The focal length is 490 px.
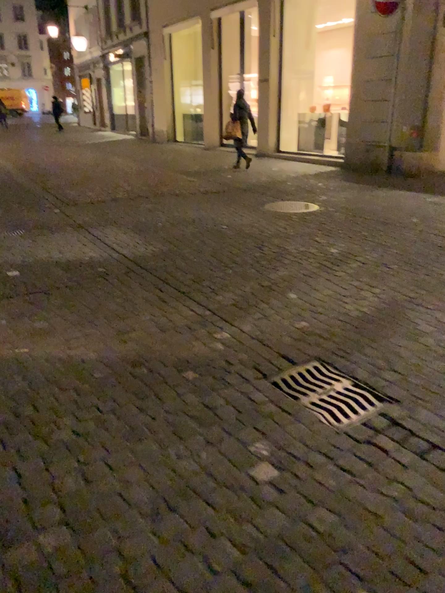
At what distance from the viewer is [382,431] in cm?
207

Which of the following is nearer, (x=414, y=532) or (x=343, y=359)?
(x=414, y=532)

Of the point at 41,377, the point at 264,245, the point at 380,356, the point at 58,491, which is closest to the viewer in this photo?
the point at 58,491

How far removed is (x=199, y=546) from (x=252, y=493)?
29 cm

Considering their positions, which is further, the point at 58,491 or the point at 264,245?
the point at 264,245

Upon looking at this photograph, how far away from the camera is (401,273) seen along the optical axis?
3.84 meters

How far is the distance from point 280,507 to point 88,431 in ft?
2.81

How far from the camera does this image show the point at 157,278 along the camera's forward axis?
383 cm

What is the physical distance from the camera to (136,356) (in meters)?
2.66

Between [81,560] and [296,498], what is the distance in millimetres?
731

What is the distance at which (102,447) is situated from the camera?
195 cm

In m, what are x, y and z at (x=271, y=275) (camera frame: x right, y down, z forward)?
(0.39, -0.11, 3.85)

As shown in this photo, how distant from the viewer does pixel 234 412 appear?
2193 millimetres

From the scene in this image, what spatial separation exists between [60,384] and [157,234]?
279 cm

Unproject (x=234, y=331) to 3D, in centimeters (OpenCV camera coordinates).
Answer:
(8, 25, 298)

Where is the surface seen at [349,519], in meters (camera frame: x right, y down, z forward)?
(0.42, 0.76, 1.62)

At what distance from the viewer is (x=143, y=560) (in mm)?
1454

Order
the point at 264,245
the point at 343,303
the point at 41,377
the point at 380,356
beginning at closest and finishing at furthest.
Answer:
the point at 41,377, the point at 380,356, the point at 343,303, the point at 264,245

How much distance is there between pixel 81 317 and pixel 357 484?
201 cm

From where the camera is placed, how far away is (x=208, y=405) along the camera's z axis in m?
2.24

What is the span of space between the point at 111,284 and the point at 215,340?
3.89 feet

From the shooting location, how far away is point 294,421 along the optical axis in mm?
2145
